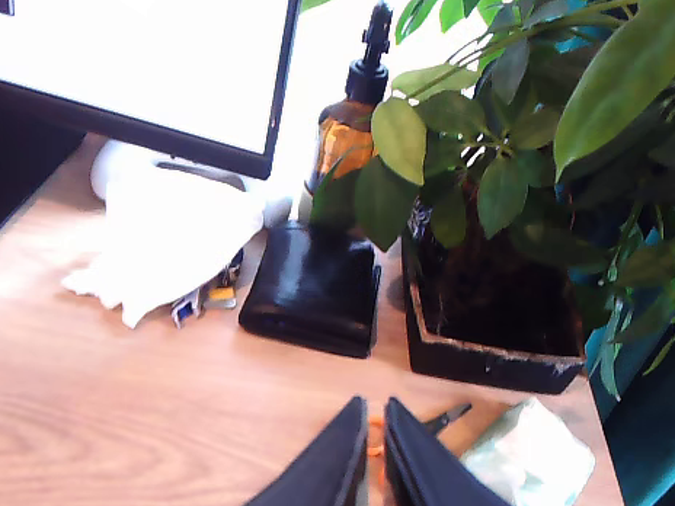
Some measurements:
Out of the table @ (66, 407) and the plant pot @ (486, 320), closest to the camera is the table.
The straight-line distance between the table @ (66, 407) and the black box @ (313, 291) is 176 mm.
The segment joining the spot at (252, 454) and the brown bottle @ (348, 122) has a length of 244 mm.
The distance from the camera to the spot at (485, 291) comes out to 514 mm.
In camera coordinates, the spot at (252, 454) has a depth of 397 mm.
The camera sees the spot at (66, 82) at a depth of 406 mm.
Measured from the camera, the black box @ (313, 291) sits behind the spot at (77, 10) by 95 mm.
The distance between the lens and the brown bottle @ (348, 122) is 490 mm.
